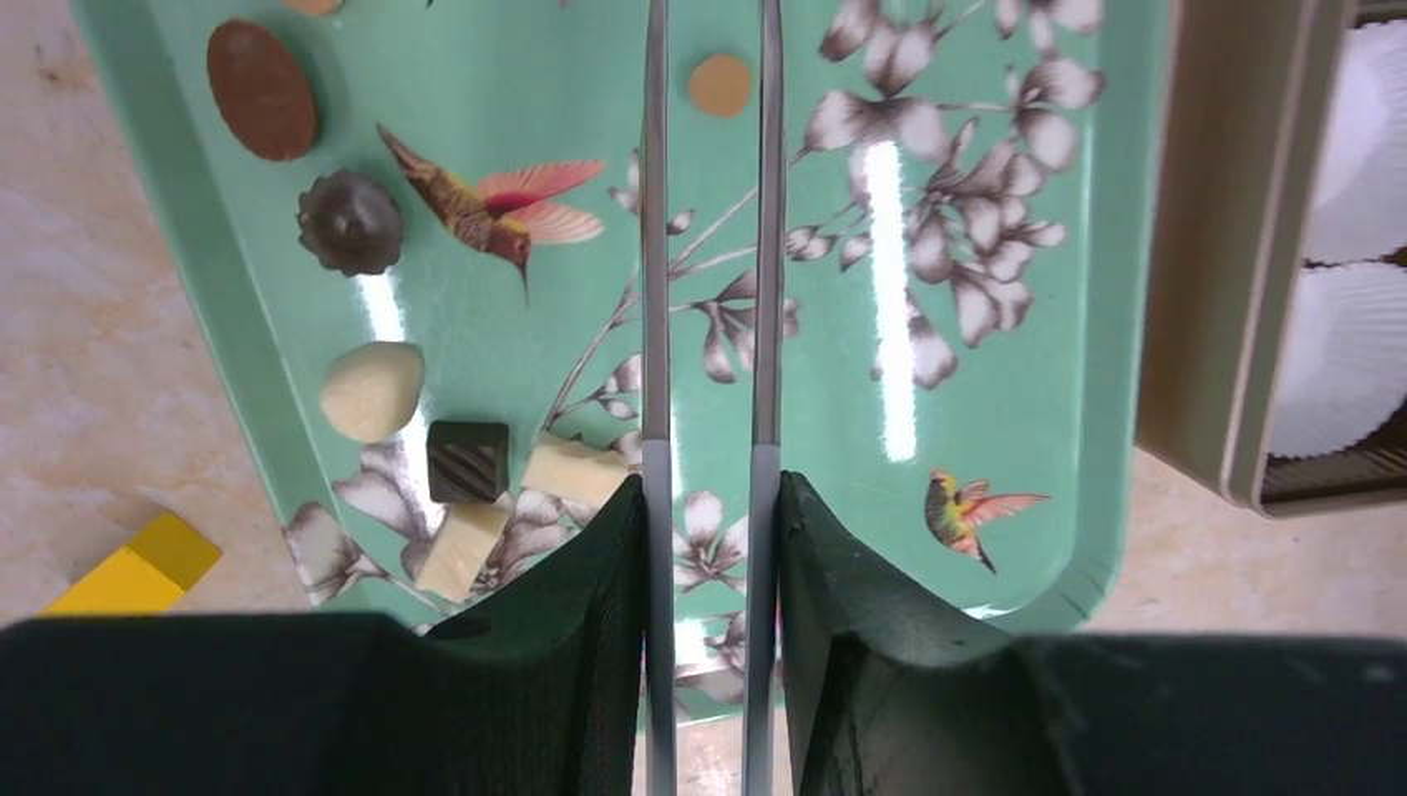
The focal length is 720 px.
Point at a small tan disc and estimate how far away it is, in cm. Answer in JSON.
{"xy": [720, 83], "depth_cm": 21.8}
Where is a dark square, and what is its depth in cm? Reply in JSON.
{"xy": [467, 460], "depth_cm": 24.1}
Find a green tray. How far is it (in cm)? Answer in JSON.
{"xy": [1064, 330], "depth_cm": 26.8}
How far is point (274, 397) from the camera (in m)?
0.237
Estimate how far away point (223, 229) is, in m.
0.221
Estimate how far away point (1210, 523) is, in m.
0.312
